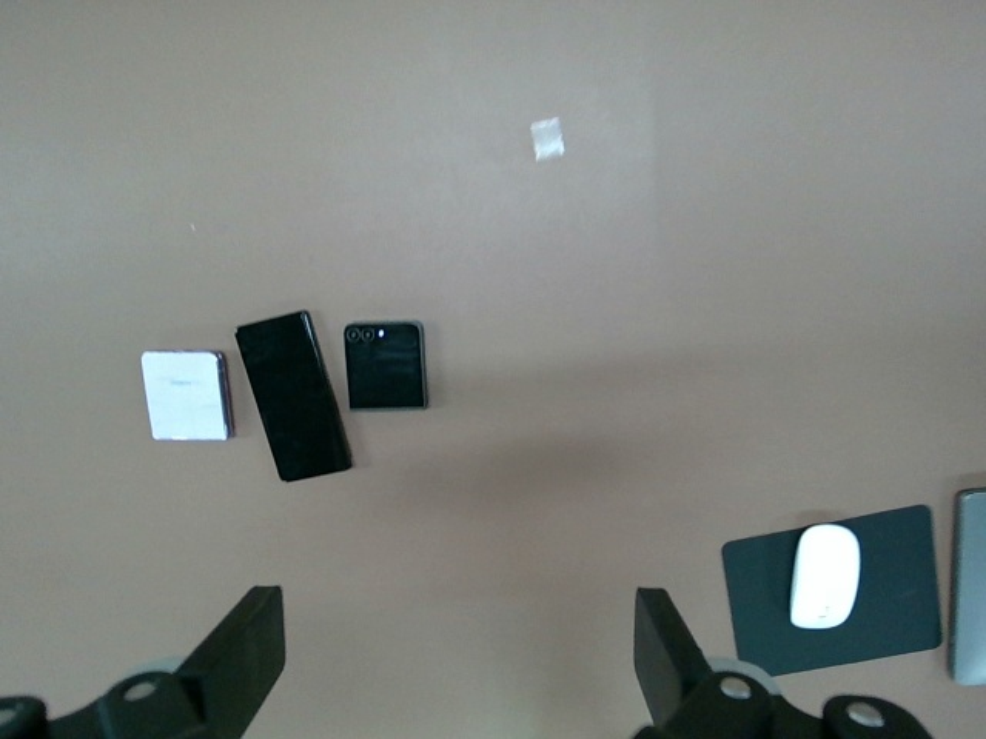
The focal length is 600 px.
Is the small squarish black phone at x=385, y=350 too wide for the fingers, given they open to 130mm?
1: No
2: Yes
1
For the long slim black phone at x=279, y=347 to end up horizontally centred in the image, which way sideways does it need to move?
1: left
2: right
2
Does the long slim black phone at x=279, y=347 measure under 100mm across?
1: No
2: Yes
2
